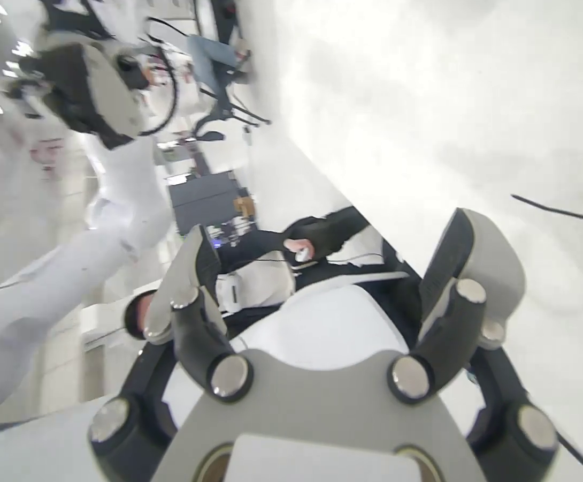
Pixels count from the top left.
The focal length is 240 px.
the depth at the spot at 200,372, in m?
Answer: approx. 0.07 metres
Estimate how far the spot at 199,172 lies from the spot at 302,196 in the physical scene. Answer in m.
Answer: approx. 3.48 metres
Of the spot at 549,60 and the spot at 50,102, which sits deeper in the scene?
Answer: the spot at 50,102
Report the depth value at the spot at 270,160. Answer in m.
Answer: approx. 3.00 metres
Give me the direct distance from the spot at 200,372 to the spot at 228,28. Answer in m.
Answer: approx. 3.04 metres
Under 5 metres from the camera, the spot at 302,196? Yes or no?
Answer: yes
